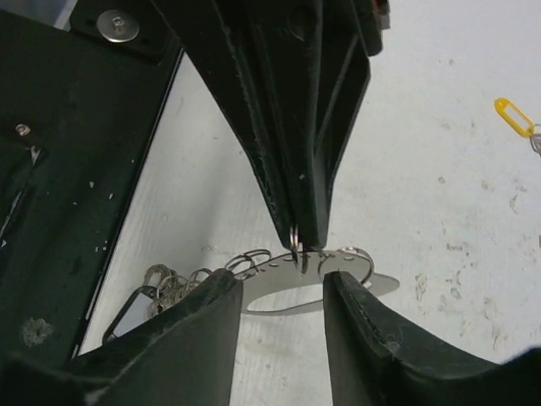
Prompt: From the silver key, is the gripper toward the right or left edge of the image?
Response: left

Prompt: moving the gripper 0.4 meters forward: do the fingertips end up short of the silver key?
Response: no

Prompt: fingertips to the left of the yellow tag?
Response: yes

Prompt: Moving forward 0.2 meters, would the gripper's fingertips go farther than the yellow tag?
Response: no

